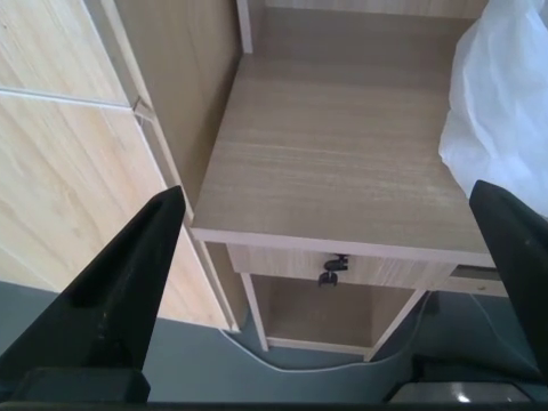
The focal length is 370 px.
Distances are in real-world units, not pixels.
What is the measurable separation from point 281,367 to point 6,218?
0.72 m

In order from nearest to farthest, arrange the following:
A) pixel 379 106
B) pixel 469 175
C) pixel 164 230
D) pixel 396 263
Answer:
pixel 164 230, pixel 469 175, pixel 396 263, pixel 379 106

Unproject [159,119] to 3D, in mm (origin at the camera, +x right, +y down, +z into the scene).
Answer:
(-120, -91, 406)

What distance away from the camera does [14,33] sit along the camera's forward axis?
12.85 inches

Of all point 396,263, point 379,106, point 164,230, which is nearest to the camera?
point 164,230

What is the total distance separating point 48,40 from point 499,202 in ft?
1.18

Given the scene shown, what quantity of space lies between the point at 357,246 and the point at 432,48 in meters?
0.40

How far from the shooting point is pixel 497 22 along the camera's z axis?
0.43m

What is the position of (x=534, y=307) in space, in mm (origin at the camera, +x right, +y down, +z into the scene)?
(68, 27, 93)

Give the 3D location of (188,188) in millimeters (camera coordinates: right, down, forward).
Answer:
(-113, -22, 516)

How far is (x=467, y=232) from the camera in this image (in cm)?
40.8

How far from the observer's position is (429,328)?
1.04 m

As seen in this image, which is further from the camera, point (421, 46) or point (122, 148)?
point (421, 46)

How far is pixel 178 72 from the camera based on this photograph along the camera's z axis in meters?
0.43

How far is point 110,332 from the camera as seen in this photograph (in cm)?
8.2

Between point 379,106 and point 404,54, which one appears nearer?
point 379,106

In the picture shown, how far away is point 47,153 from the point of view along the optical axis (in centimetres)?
46.4

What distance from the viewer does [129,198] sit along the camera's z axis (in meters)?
0.51

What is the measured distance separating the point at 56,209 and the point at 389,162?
49.3 cm

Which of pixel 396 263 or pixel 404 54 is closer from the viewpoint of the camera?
pixel 396 263

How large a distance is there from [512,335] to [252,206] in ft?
3.22

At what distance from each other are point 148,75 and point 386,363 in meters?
0.94

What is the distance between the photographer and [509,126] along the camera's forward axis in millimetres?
388
